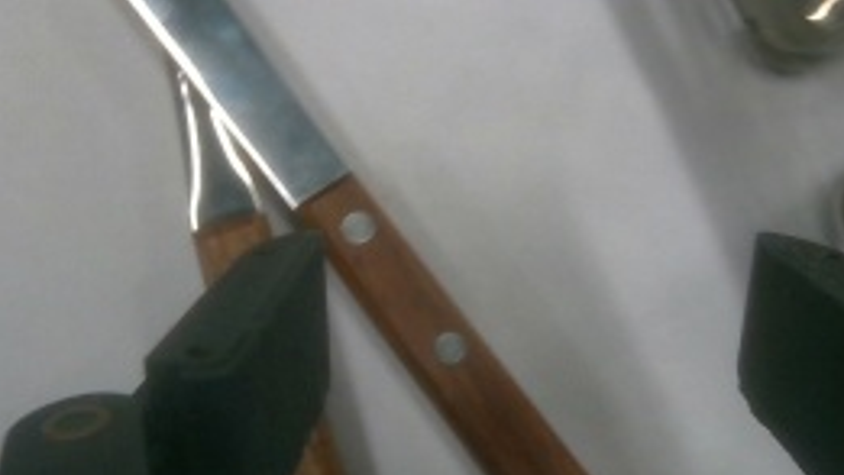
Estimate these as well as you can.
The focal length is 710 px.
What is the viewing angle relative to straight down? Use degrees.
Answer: 2
